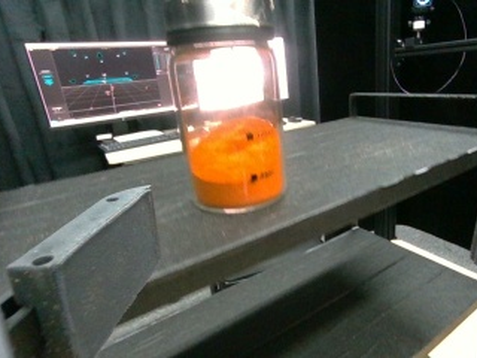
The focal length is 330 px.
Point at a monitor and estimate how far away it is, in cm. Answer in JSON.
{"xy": [103, 79], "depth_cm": 179.0}
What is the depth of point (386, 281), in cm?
34.6
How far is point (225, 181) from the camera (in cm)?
17.5
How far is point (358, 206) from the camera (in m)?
0.178
